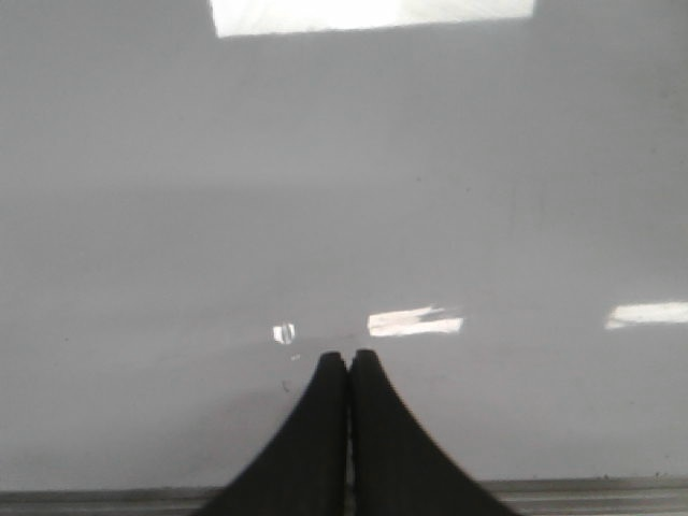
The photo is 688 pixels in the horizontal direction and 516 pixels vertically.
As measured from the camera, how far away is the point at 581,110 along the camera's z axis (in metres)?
0.159

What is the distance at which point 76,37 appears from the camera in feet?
0.507

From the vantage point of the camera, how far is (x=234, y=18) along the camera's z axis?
0.512 ft

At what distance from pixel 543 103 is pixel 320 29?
70 millimetres

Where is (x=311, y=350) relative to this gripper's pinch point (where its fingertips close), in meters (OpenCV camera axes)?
(-0.011, -0.002, 0.035)

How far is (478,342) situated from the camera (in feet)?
0.505

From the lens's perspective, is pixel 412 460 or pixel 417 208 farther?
pixel 417 208

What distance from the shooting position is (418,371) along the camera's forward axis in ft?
0.502

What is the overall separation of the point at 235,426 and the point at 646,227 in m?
0.133

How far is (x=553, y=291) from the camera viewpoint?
15.5 centimetres

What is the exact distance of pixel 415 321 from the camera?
0.154 m

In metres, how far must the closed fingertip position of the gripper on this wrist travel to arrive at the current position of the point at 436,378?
0.044

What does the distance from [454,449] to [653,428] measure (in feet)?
0.192

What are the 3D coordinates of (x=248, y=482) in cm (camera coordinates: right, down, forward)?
(-1.3, 3.0, 6.9)

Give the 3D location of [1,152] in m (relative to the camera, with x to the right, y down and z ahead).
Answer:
(-0.100, -0.027, 0.152)

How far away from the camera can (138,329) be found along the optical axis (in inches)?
5.97

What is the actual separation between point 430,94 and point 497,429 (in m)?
0.100

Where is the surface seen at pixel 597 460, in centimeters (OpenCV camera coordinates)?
(7.1, 6.1, 15.1)

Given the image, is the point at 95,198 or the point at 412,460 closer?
the point at 412,460

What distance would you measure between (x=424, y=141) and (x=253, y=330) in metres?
0.075

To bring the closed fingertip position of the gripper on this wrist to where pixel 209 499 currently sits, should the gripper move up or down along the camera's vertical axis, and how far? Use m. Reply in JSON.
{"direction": "down", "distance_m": 0.038}

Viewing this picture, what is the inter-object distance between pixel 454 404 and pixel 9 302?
0.130 m

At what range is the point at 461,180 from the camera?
15.6cm

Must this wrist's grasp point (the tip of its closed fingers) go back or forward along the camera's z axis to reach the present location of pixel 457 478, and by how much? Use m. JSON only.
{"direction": "back", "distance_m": 0.049}

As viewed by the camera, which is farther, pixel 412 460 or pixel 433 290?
pixel 433 290
